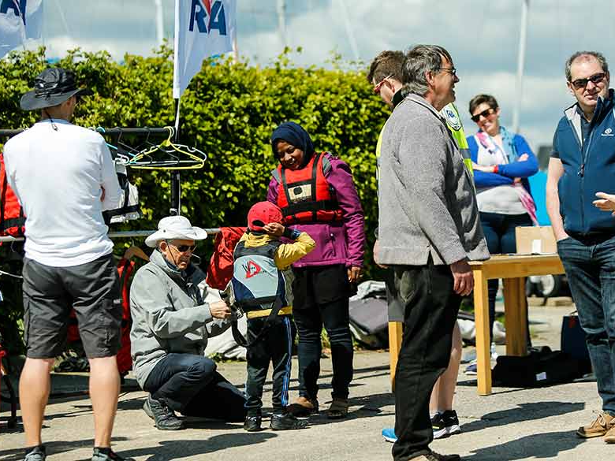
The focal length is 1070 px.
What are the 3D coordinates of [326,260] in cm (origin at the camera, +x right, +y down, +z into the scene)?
(12, 20, 716)

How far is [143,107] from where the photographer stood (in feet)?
31.0

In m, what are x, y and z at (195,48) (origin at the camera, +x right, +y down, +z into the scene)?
(-0.91, -1.47, 8.62)

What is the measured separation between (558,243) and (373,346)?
4.51 metres

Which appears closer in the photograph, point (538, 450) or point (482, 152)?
point (538, 450)

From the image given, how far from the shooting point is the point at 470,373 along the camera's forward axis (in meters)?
8.86

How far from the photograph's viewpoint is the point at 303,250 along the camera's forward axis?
22.0 feet

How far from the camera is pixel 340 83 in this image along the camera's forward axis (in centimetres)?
1110

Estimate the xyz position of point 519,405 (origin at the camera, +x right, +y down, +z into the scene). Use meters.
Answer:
(1.46, 1.20, 7.32)

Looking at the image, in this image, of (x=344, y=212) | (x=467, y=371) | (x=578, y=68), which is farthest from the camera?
(x=467, y=371)

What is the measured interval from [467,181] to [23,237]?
3.32m

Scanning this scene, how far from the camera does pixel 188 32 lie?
8.52 meters

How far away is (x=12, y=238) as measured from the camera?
723 cm

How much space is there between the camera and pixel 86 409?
761cm

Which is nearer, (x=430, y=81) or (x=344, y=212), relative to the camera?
(x=430, y=81)

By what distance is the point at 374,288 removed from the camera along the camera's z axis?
1074 centimetres

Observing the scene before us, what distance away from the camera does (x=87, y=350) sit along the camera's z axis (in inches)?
217

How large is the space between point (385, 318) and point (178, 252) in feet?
13.5

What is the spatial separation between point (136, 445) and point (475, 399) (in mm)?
2565

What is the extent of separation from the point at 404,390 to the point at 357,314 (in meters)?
5.31

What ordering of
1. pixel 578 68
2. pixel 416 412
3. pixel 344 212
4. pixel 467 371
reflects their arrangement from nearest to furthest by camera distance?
pixel 416 412 < pixel 578 68 < pixel 344 212 < pixel 467 371

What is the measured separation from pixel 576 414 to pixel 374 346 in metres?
3.86

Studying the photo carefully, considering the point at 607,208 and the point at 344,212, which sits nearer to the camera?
the point at 607,208
